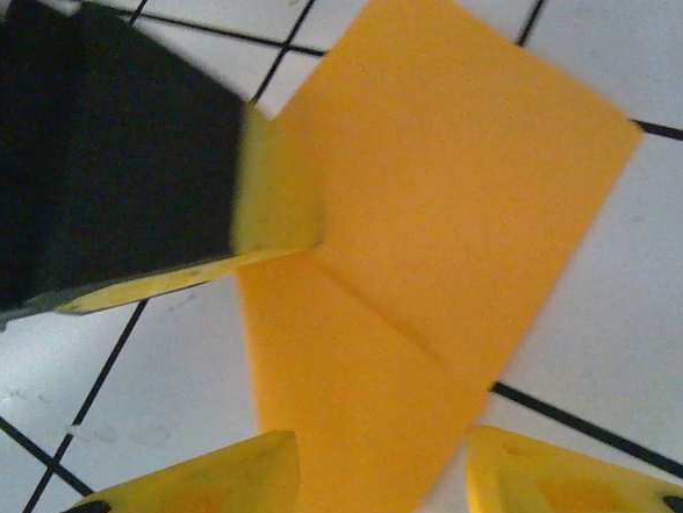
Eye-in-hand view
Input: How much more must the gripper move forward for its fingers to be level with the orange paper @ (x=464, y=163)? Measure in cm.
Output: 10.0 centimetres
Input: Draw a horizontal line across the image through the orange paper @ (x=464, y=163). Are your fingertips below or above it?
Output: below
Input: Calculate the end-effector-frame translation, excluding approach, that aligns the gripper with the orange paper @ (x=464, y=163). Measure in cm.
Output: 3.2 centimetres to the right, then 3.7 centimetres up
